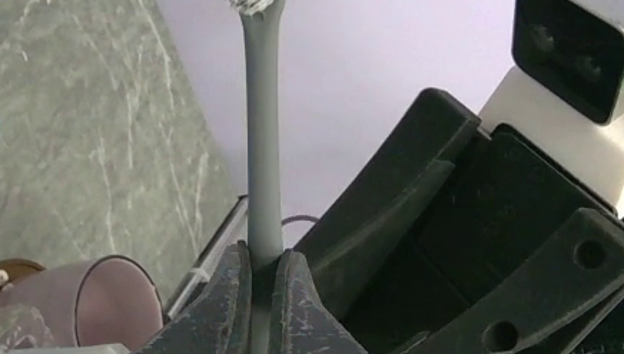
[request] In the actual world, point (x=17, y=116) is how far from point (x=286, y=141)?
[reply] 37.9 cm
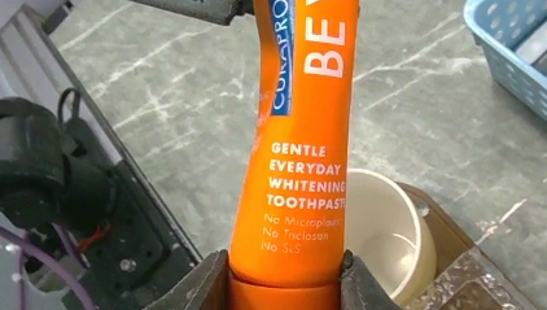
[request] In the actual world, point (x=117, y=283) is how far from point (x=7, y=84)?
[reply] 30.8 cm
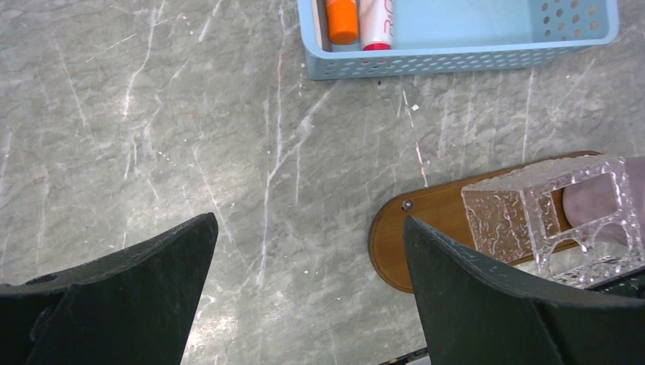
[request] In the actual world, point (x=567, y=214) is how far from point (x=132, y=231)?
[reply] 44.2 cm
